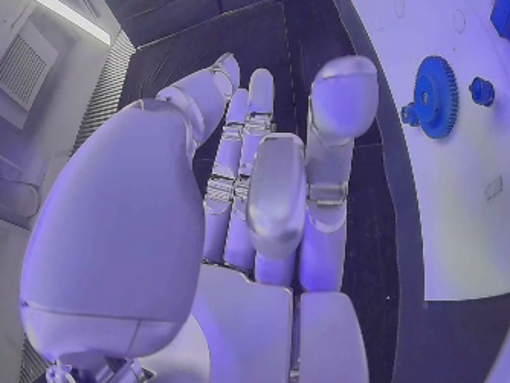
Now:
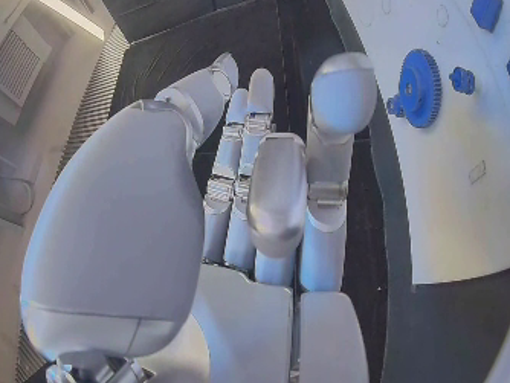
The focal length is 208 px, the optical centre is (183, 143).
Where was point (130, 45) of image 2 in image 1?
[136, 49]
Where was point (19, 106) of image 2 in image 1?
[25, 110]
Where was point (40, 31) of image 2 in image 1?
[46, 36]
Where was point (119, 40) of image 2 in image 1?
[125, 44]
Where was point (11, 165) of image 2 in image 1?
[18, 169]
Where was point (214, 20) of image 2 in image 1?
[220, 24]
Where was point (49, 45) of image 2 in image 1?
[56, 49]
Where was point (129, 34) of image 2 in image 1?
[135, 38]
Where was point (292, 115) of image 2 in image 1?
[297, 118]
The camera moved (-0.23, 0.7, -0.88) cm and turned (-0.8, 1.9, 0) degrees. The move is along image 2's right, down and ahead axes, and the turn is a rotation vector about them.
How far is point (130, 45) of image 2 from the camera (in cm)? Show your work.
Match in image 1: (136, 49)
Lens distortion: too large to triangulate
Depth by eye ≈ 148.2 cm
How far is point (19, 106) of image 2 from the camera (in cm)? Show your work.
Match in image 1: (25, 110)
Lens distortion: too large to triangulate
Depth by eye ≈ 135.9 cm
